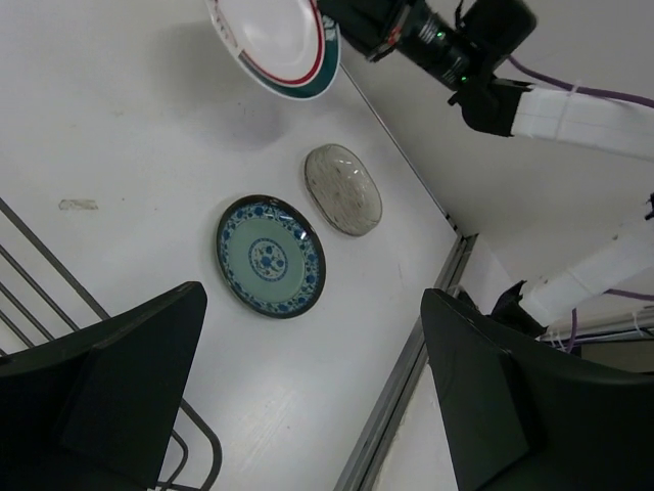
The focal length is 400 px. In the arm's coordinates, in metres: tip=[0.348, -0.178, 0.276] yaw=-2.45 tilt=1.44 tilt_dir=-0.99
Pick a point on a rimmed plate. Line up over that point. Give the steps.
Rimmed plate: at (271, 256)
Going straight down, the gripper lands at: (114, 392)
Gap right in the image ≈ 0.133 m
Gap up in the image ≈ 0.172 m
Image right, in the arm's axes = (cos(yaw), sin(yaw)) = (cos(-2.45), sin(-2.45)) = (-0.770, -0.638)
Image up, in the arm's axes = (-sin(yaw), cos(yaw)) = (0.638, -0.770)
Move = gap right × image right + gap up × image up = 0.133 × (-0.770, -0.638) + 0.172 × (0.638, -0.770) = (0.007, -0.217) m
New position = tip + move = (0.348, -0.178) + (0.007, -0.217) = (0.355, -0.395) m
Length of the move = √(0.007² + (-0.217)²) = 0.217 m
Already lined up (within 0.02 m)? 0.217 ≥ 0.02, so no
